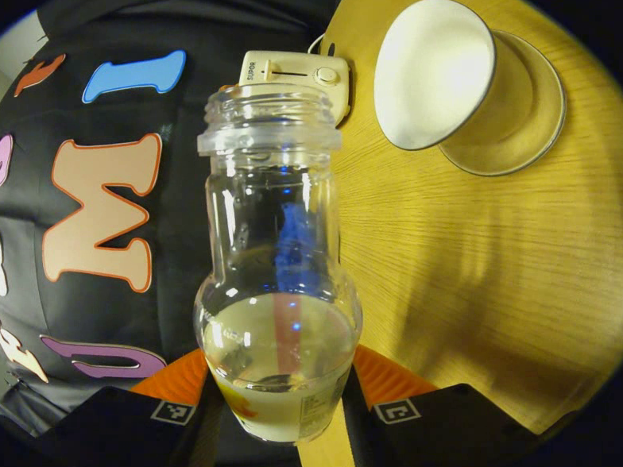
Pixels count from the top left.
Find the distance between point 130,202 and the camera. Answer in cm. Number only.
39.0

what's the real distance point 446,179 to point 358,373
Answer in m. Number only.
0.147

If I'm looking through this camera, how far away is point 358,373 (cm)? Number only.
10.1

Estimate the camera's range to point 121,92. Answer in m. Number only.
0.357

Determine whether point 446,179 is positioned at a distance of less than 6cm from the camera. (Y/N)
N.

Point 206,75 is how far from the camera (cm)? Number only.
39.6

